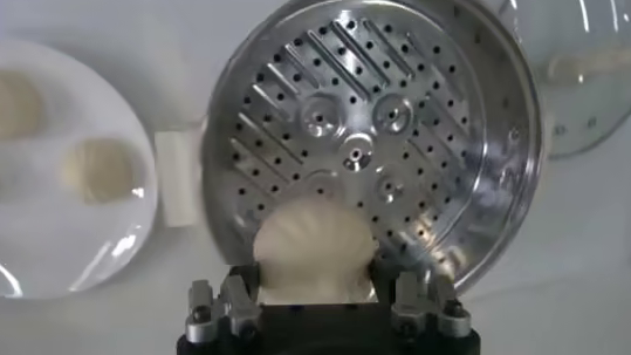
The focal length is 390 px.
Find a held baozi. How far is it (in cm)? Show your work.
Position in the image: (313, 246)
Edges: (253, 250), (376, 250)
Span in the image = 376 - 253 = 123 px
Actual span ≈ 7.7 cm
Distance = focal length * actual span / span in the image = 390 * 7.7 / 123 = 24.4 cm
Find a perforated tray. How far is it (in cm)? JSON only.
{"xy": [399, 164], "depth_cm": 39.4}
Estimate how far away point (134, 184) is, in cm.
49.0
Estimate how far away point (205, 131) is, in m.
0.300
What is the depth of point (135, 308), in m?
0.552
